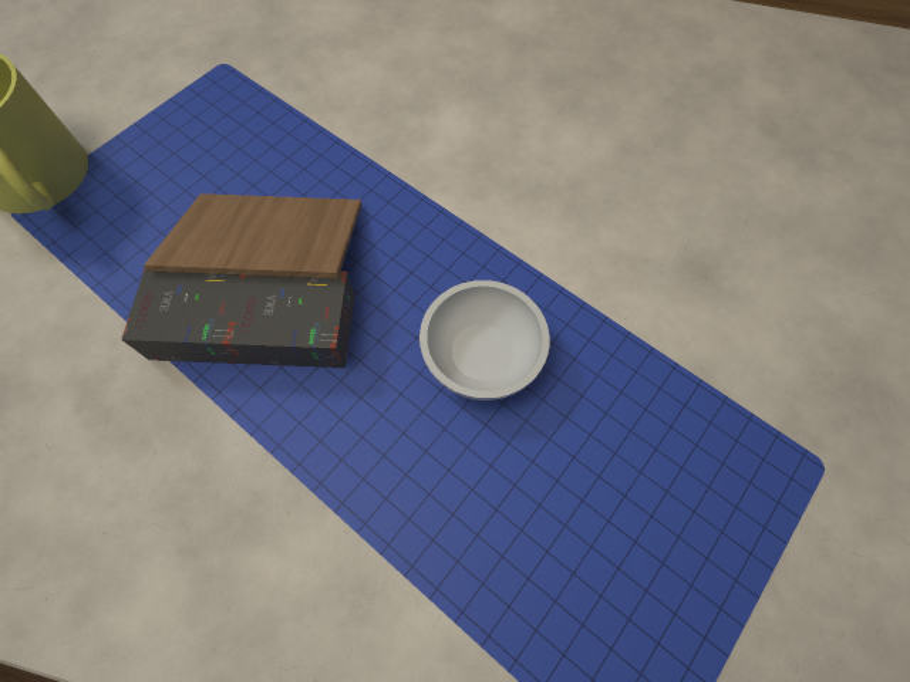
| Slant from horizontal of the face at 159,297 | 0 degrees |
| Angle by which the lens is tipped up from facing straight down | 24 degrees |
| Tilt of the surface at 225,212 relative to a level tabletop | 23 degrees |
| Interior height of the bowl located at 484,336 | 1.0 inches |
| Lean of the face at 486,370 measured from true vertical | 90 degrees |
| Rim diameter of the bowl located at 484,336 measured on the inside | 2.9 inches |
